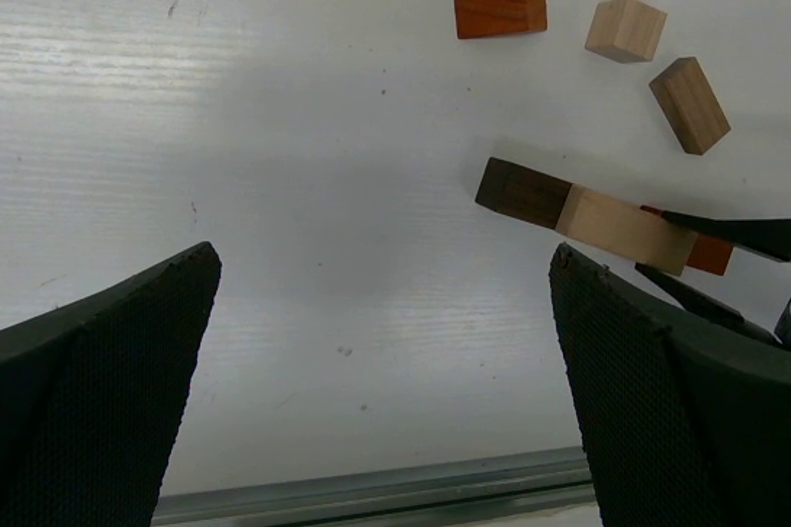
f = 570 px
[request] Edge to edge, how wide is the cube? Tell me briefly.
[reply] Roughly 41mm.
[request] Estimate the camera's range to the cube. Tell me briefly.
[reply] About 327mm.
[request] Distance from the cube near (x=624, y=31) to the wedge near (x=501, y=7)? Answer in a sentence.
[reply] My estimate is 76mm.
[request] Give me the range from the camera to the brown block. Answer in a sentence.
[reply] The depth is 366mm.
